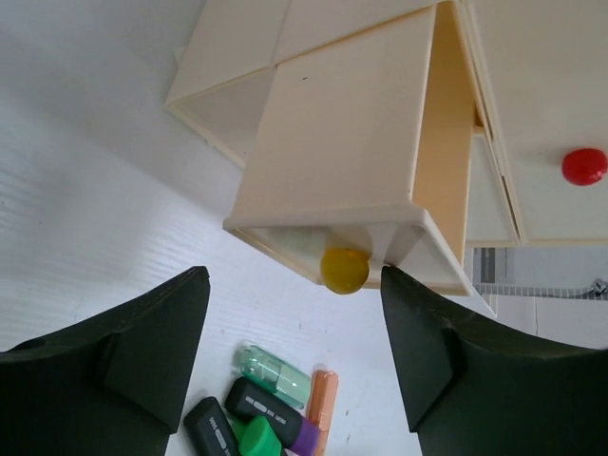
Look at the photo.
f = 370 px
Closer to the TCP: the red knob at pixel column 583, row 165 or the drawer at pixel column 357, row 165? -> the drawer
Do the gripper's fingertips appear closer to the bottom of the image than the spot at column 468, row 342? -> no
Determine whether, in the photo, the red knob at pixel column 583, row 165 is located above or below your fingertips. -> above
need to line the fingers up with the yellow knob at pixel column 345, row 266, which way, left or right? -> right
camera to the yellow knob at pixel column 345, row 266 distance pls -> around 137 mm
